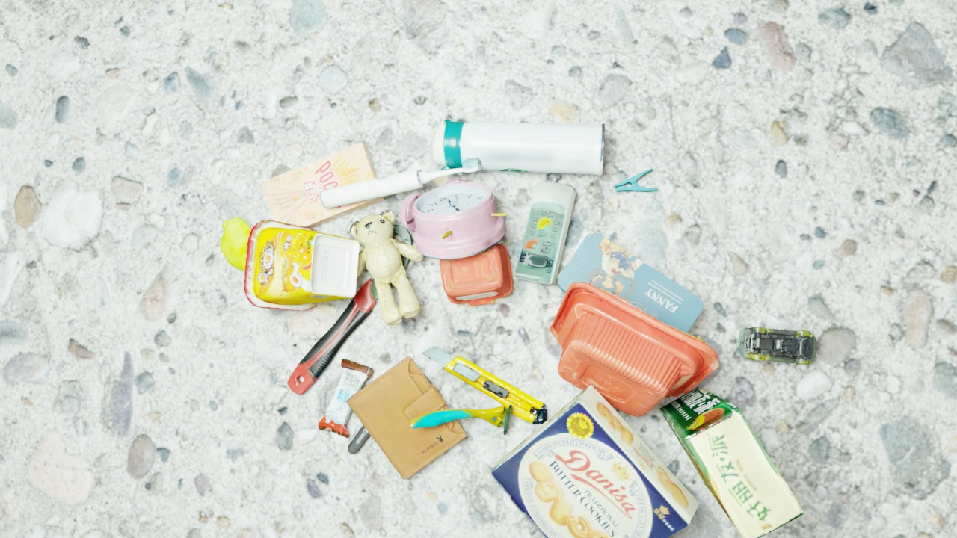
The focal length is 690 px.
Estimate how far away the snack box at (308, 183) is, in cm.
96.0
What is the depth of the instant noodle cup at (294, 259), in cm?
89.0
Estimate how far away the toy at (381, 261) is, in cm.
89.8
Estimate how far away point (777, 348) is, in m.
0.829
